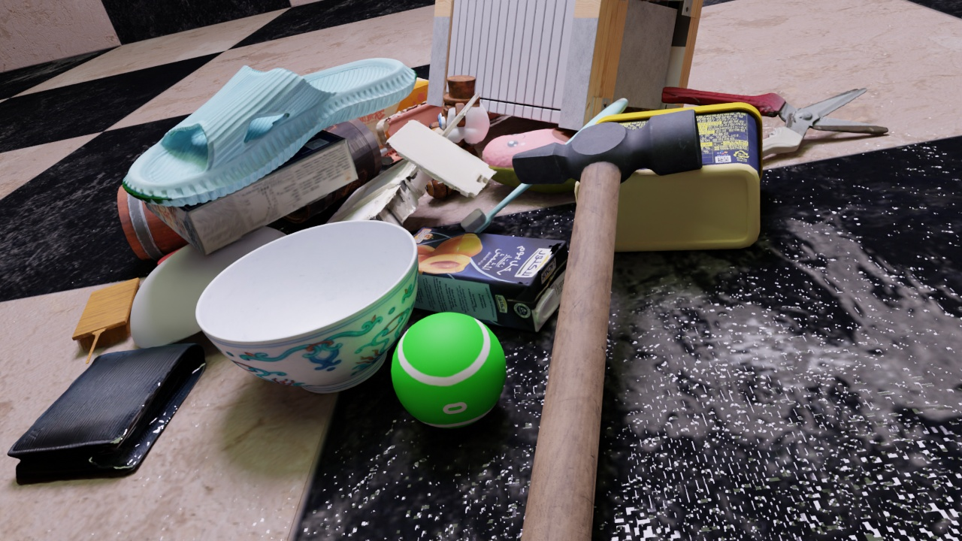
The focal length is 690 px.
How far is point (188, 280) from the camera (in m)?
0.55
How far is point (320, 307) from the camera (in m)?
0.42
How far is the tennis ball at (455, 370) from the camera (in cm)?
39.2
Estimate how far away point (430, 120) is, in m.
0.81
